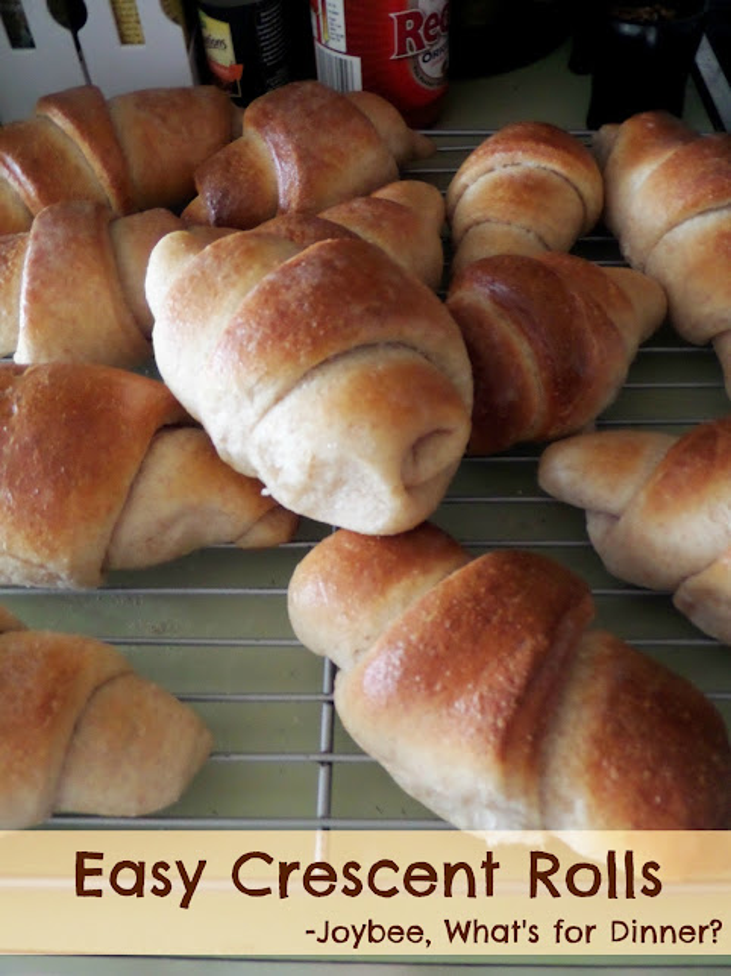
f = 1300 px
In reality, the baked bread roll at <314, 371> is 6.2 cm wide.
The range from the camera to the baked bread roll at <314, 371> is 31.0 cm.
